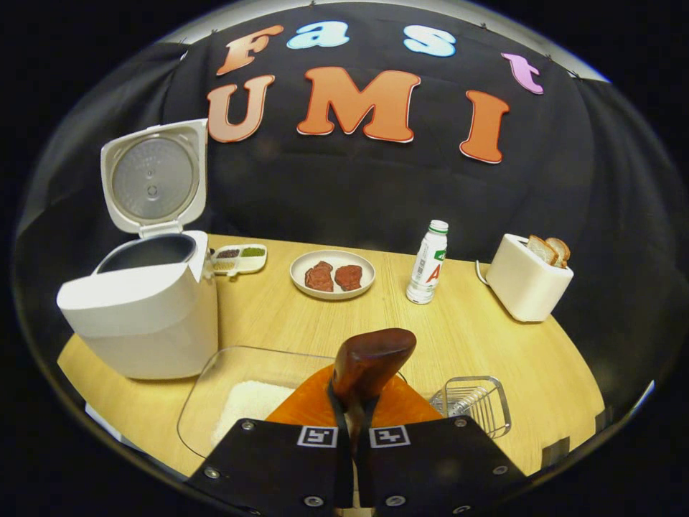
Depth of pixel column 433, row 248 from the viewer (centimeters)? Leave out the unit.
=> 42.8
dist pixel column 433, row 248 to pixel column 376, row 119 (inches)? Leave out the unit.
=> 19.9
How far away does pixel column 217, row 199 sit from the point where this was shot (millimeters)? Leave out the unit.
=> 836
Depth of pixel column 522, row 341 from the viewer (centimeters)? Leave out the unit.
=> 34.1
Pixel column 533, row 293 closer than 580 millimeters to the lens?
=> Yep
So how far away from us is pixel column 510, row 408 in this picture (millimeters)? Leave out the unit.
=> 199
